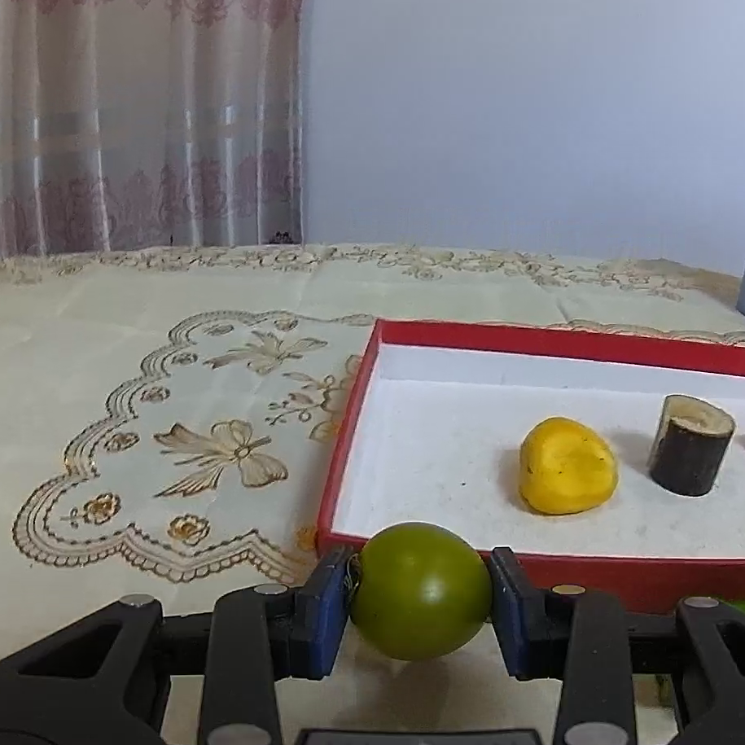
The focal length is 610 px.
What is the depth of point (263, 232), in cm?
134.5
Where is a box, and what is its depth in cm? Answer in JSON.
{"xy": [444, 400], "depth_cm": 33.1}
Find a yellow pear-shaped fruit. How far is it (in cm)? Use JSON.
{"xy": [567, 462], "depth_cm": 24.0}
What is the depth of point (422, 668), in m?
0.175
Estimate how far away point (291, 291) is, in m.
0.494
